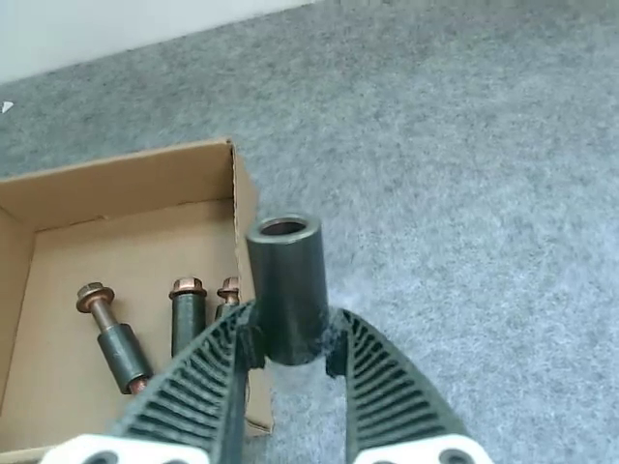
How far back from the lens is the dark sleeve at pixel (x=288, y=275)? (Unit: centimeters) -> 10.0 cm
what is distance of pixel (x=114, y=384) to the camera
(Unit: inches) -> 9.2 in
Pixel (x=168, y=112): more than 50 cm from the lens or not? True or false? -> false
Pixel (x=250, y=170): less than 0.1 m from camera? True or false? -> false
